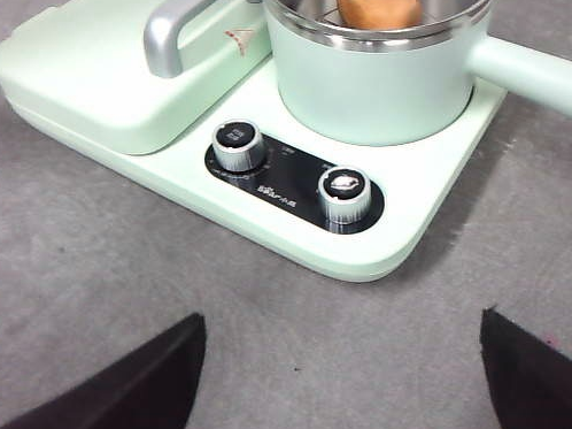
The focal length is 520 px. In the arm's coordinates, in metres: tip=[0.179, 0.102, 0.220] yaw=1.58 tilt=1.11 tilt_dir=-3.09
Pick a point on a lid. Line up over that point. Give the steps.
Lid: pixel (71, 67)
Going straight down, the gripper lands: below the picture
Offset right in the picture ≈ -0.204 m
Offset up in the picture ≈ 0.265 m
Picture right, in the arm's axes = (cos(yaw), sin(yaw)) = (cos(1.58), sin(1.58)) = (-0.009, 1.000)
Picture up, in the arm's axes = (-sin(yaw), cos(yaw)) = (-1.000, -0.009)
Move = offset right × picture right + offset up × picture up = -0.204 × (-0.009, 1.000) + 0.265 × (-1.000, -0.009) = (-0.263, -0.206) m
Goal = tip + move = (0.179, 0.102) + (-0.263, -0.206) = (-0.084, -0.104) m
Length of the move = √((-0.263)² + (-0.206)²) = 0.334 m
Lined up before moving (within 0.02 m)? 0.334 ≥ 0.02, so no
